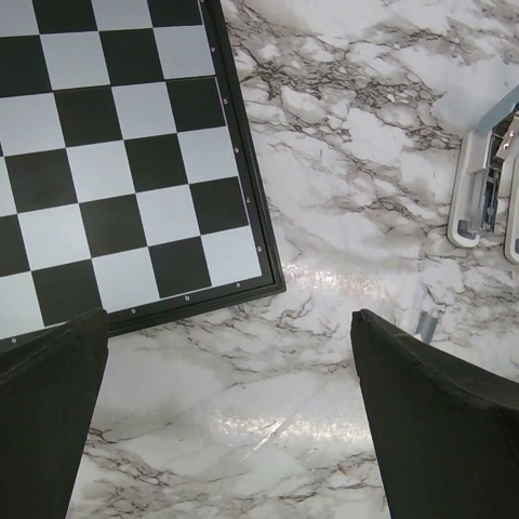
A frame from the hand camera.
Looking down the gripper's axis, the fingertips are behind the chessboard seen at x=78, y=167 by 0.14 m.
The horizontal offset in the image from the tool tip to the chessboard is 0.10 m to the left.
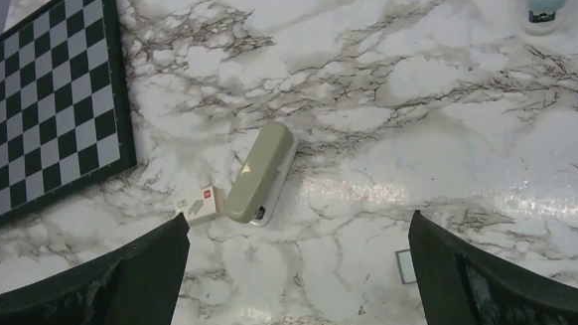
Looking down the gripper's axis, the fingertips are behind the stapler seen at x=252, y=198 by 0.14 m.
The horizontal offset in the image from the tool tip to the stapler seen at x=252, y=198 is 0.05 m to the left.
